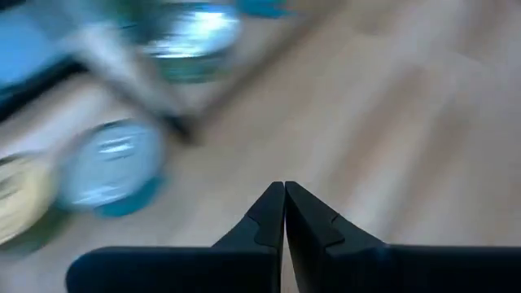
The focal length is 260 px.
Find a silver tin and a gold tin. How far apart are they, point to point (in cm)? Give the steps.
Silver tin: at (110, 163), depth: about 23.1 cm
Gold tin: at (16, 203), depth: about 21.5 cm
Gap in the image plane: about 7.5 cm
Depth gap = 23.1 - 21.5 = 1.6 cm
Distance = sqrt(gap in the image plane^2 + depth gap^2) = sqrt(7.5^2 + 1.6^2) = 7.7 cm
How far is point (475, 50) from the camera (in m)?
0.329
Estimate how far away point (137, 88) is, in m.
0.254
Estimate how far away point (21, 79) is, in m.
0.314
